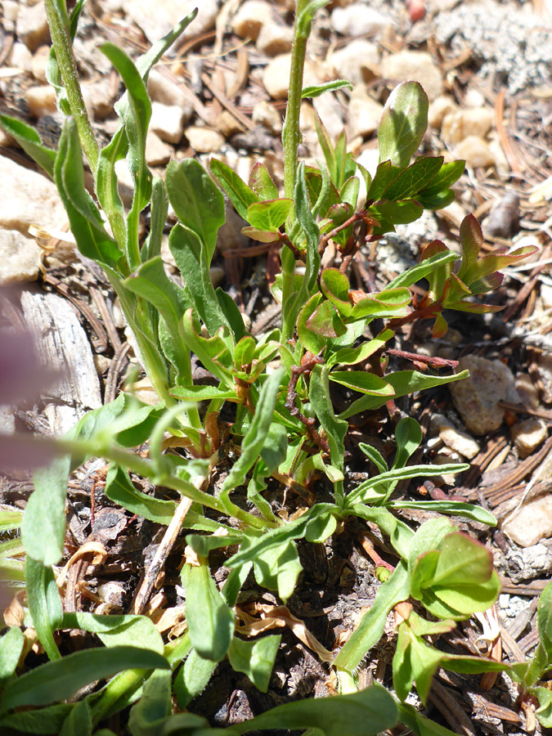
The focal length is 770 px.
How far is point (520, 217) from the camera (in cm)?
28.5
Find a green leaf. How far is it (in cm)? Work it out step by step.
Location: (136, 141)
Edge pixels: (118, 46), (137, 265)
Size in pixels = √((137 − 118)² + (265 − 46)²) = 220 px
Real size ≈ 5.2 cm
Distance from the camera = focal length × real size ÷ size in pixels = 770 × 5.2 ÷ 220 = 18.2 cm
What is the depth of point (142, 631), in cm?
17.9
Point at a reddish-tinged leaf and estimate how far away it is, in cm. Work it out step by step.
Location: (469, 244)
Edge pixels: (468, 282), (473, 215)
Size in pixels = √((473 − 468)² + (282 − 215)²) = 67 px
Real size ≈ 1.7 cm
Distance from the camera = focal length × real size ÷ size in pixels = 770 × 1.7 ÷ 67 = 19.5 cm
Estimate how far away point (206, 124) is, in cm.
28.6
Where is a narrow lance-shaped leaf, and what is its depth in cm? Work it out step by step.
Location: (255, 432)
Edge pixels: (227, 492), (281, 368)
Size in pixels = √((281 − 227)² + (492 − 368)²) = 135 px
Real size ≈ 2.7 cm
Distance from the camera = focal length × real size ÷ size in pixels = 770 × 2.7 ÷ 135 = 15.4 cm
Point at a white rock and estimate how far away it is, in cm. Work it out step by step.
Location: (482, 393)
Edge pixels: (479, 434), (485, 358)
Size in pixels = √((485 − 479)² + (434 − 358)²) = 76 px
Real size ≈ 2.4 cm
Distance from the camera = focal length × real size ÷ size in pixels = 770 × 2.4 ÷ 76 = 24.3 cm
